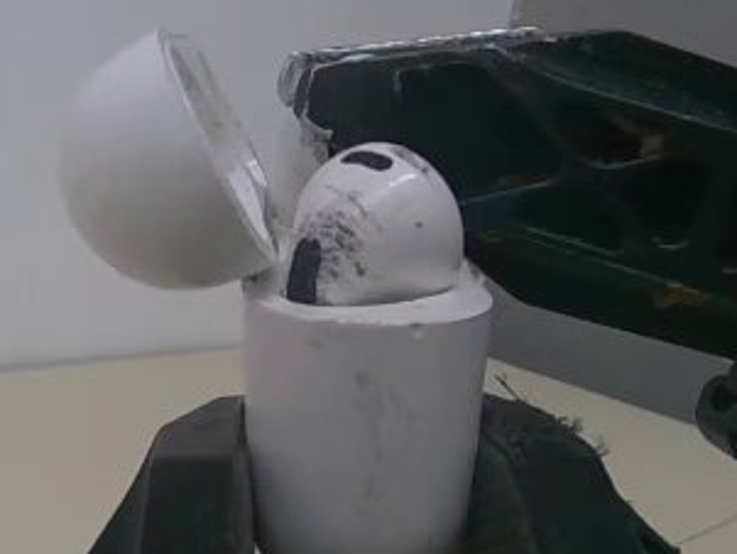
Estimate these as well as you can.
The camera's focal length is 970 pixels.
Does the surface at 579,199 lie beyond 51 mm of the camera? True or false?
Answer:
true
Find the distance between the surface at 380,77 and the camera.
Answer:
about 90 mm
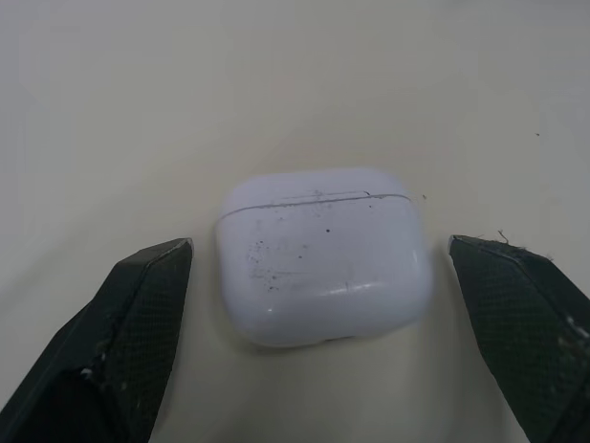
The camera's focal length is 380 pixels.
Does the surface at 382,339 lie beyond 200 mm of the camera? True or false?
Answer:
false
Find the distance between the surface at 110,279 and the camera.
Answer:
about 69 mm
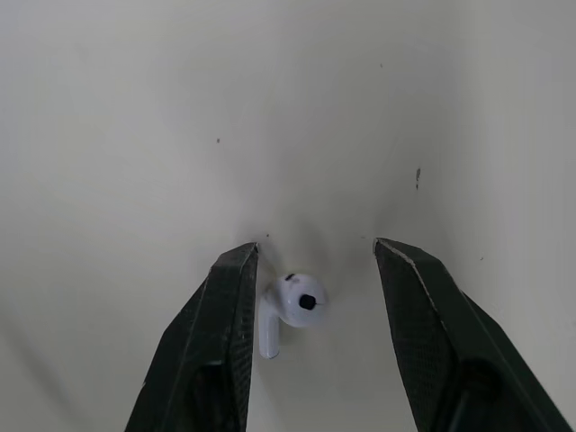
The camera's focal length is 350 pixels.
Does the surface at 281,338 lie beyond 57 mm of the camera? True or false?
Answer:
true
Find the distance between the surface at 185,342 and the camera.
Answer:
about 62 mm
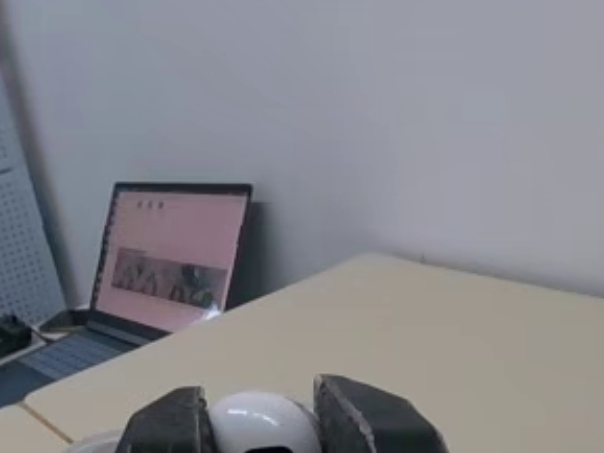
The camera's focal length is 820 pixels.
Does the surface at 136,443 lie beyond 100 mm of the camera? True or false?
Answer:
false
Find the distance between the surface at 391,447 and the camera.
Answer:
about 77 mm
